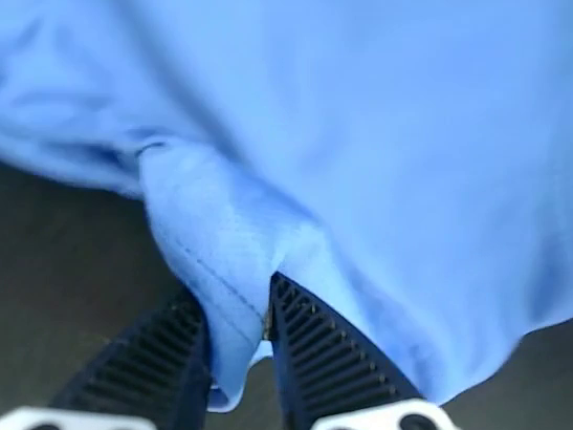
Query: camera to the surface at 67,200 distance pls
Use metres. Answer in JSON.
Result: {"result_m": 0.167}
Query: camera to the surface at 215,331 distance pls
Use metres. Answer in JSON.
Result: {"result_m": 0.117}
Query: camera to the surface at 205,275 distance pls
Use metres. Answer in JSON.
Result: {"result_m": 0.121}
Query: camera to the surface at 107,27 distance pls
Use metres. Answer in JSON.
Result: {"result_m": 0.124}
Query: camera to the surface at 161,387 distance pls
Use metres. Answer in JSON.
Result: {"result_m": 0.088}
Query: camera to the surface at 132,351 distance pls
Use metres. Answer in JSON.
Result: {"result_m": 0.093}
